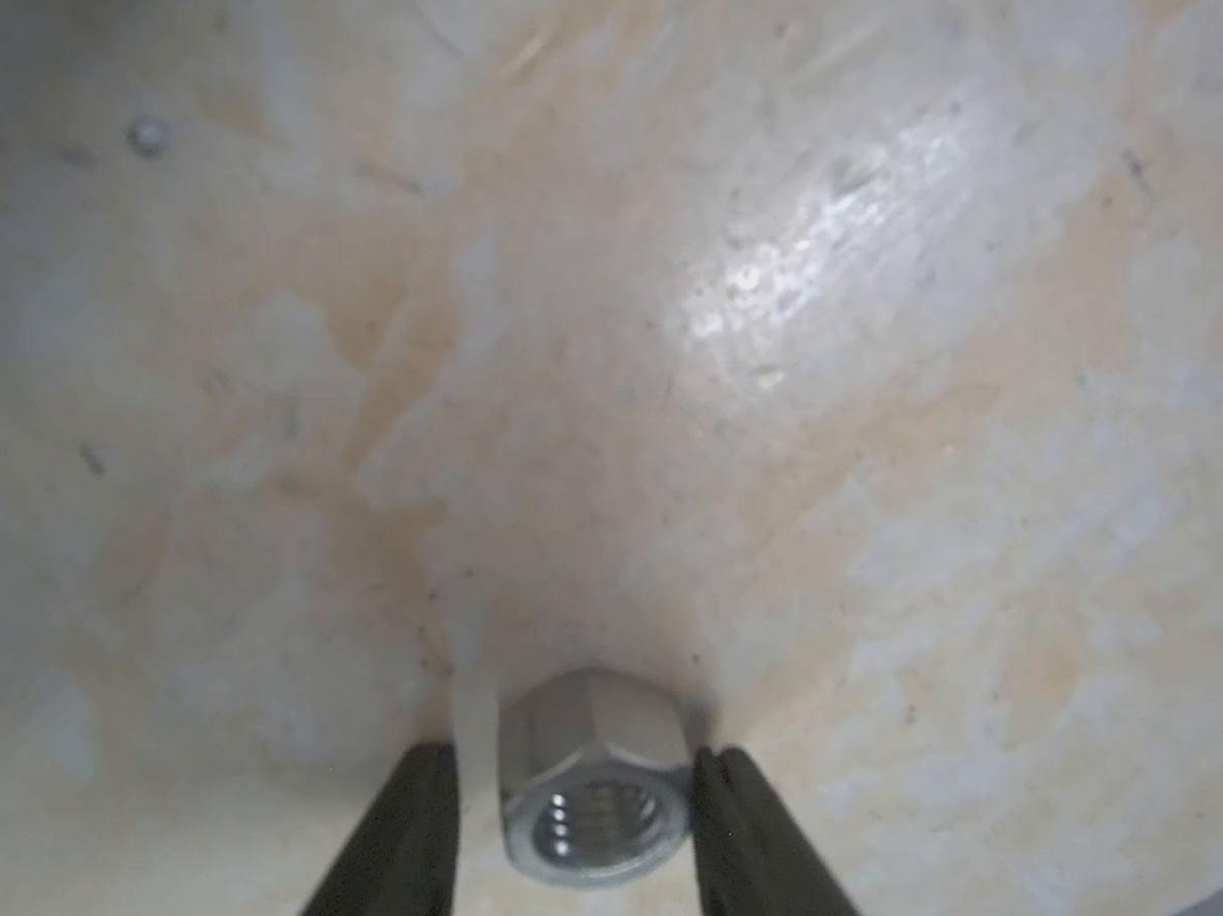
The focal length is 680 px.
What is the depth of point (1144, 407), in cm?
8.1
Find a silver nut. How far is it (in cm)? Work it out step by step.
Location: (591, 735)
Edge pixels: (595, 670), (595, 885)
Apparent size = 885 - 670 = 215 px
Actual size ~ 2.6 cm
Distance from the camera = focal length * actual size / apparent size = 680 * 2.6 / 215 = 8.2 cm
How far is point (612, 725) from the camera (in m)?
0.083
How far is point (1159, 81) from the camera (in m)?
0.065
